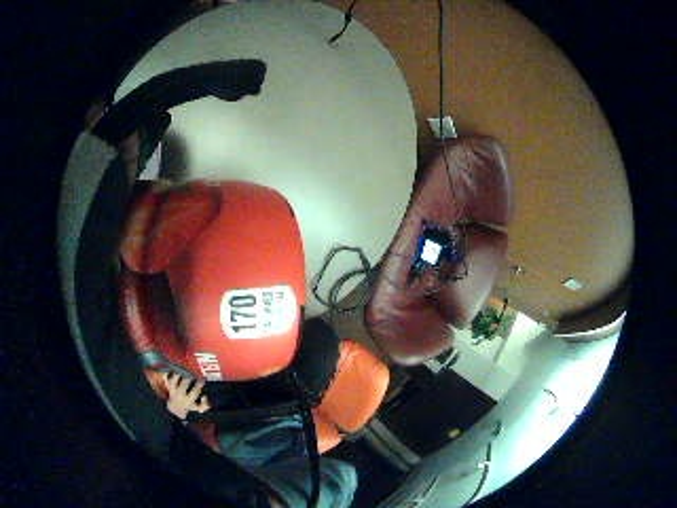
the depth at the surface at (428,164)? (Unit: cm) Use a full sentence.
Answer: From where the picture was taken, the surface at (428,164) is about 51.4 centimeters away.
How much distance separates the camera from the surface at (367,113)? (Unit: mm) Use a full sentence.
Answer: The surface at (367,113) sits 304 millimeters from the camera.
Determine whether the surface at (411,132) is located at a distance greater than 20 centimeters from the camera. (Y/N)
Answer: Y
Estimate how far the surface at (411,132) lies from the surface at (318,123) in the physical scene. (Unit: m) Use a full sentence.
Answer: The estimated distance from the surface at (411,132) to the surface at (318,123) is 0.300 meters.
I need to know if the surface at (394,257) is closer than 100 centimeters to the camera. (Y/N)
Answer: Y
